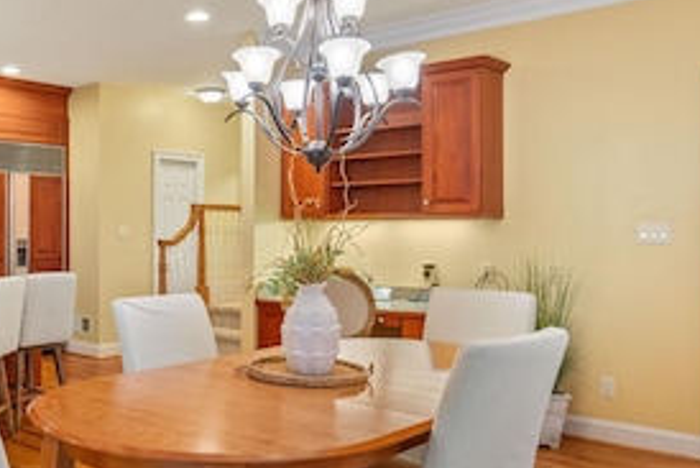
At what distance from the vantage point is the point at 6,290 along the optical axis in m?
3.53

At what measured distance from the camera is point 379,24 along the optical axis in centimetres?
538

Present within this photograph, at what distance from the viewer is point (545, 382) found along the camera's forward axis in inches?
86.4

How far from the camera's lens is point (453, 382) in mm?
1908

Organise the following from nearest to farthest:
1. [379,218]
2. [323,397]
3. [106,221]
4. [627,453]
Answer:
1. [323,397]
2. [627,453]
3. [379,218]
4. [106,221]

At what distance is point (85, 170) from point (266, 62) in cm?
464

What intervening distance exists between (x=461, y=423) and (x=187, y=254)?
5.88 meters

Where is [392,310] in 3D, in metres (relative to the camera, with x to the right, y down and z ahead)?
(0.22, 0.47, 4.90)

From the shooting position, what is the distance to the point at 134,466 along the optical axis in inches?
65.3

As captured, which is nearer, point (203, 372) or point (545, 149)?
point (203, 372)

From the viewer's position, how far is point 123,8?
4525mm

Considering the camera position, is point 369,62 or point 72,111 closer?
point 369,62

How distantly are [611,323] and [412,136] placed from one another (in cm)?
164

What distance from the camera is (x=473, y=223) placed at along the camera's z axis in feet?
17.4

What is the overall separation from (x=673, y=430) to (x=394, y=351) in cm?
225

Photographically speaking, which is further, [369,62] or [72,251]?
[72,251]

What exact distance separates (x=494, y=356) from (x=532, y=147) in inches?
132

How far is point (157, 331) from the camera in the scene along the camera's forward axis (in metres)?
2.78

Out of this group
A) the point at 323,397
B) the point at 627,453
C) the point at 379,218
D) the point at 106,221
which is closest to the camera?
the point at 323,397

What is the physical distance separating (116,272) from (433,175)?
3337mm

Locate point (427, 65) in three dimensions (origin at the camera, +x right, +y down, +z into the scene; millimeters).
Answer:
(458, -1099, 5190)

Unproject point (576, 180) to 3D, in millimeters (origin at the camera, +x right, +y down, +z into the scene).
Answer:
(1260, -322, 4937)

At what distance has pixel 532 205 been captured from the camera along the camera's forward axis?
16.7ft
